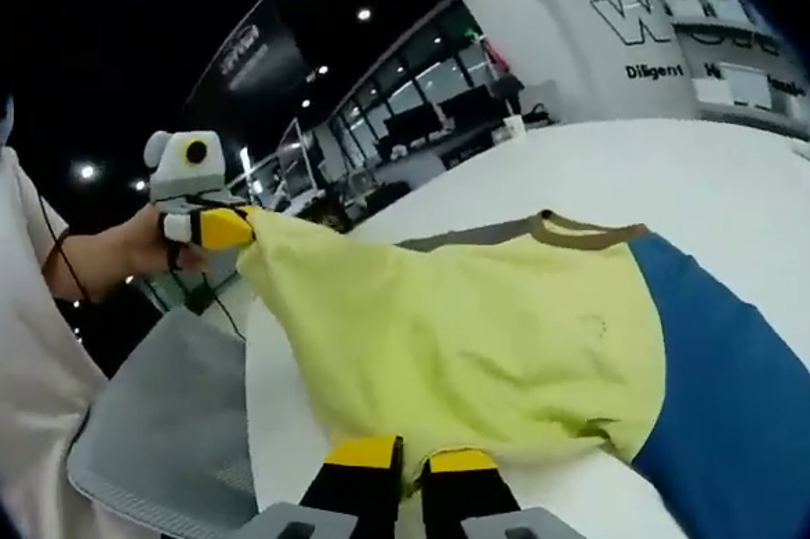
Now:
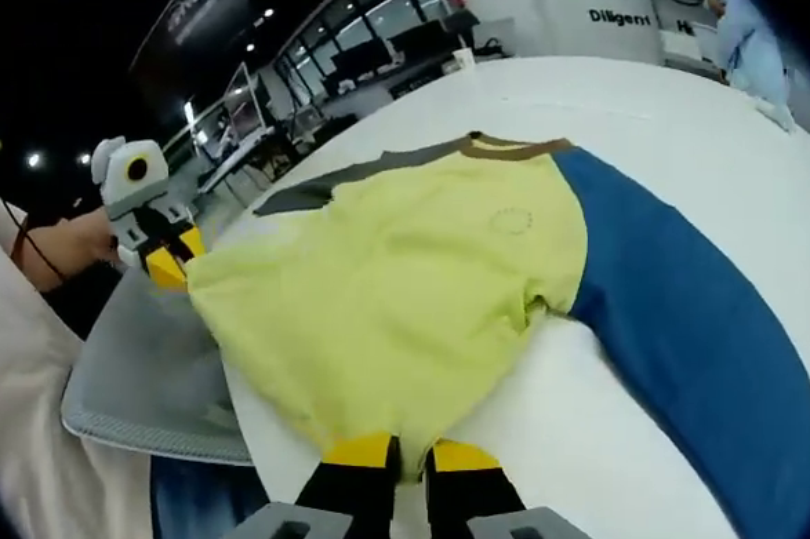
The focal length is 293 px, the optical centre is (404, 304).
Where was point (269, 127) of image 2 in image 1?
[320, 190]
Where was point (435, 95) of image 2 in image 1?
[487, 165]
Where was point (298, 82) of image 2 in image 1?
[352, 143]
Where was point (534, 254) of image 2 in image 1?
[614, 386]
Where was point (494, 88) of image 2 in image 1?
[549, 160]
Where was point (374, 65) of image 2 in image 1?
[425, 131]
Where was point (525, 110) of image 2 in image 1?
[585, 187]
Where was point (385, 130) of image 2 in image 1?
[439, 204]
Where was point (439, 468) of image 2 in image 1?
on the gripper
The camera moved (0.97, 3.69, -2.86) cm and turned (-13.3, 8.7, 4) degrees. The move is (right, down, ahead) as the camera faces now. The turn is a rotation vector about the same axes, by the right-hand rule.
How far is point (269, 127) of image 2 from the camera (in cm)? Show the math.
Match in image 1: (320, 190)
Lens distortion: too large to triangulate
Depth ≈ 65.8 cm
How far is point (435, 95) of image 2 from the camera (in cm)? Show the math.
Match in image 1: (487, 165)
Lens distortion: too large to triangulate
Depth ≈ 61.2 cm
